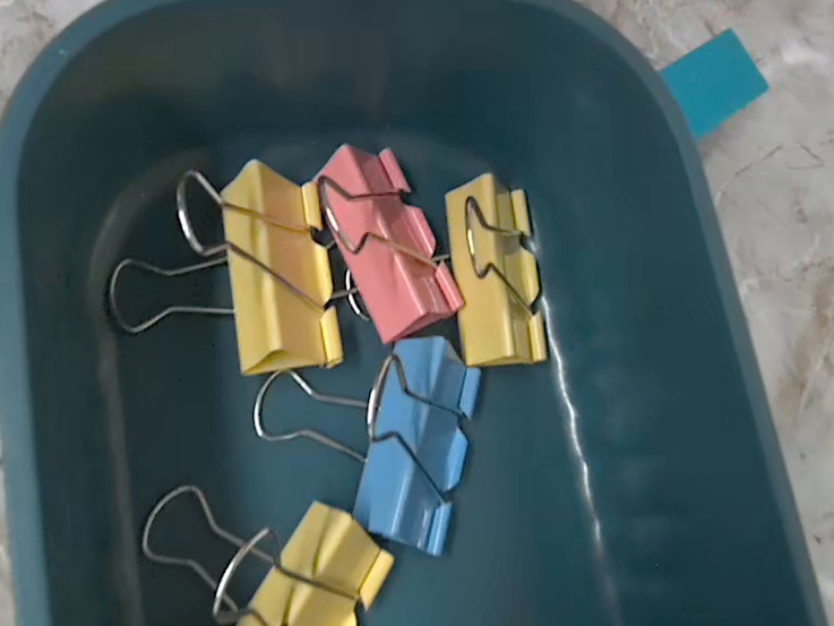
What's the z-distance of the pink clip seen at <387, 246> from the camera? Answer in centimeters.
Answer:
21.0
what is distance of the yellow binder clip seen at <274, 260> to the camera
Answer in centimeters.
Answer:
20.0
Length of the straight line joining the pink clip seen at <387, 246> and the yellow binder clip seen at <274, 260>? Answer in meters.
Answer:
0.032
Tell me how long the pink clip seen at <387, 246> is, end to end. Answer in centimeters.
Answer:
5.2
